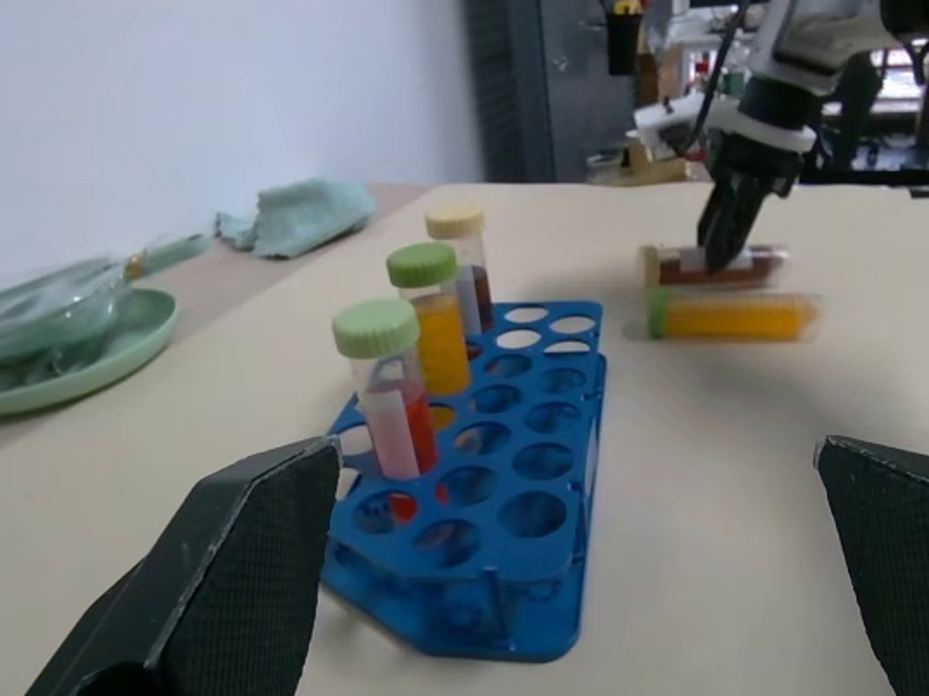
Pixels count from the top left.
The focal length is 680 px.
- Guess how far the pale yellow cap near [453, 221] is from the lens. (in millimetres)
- The pale yellow cap near [453, 221] sits about 382 millimetres away.
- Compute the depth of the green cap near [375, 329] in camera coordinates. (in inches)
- Depth: 10.3 inches.
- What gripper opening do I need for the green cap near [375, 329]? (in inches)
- Around 1.3 inches, I'd say.
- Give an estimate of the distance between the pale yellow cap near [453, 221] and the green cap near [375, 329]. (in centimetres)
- Straight line: 14.2 centimetres.
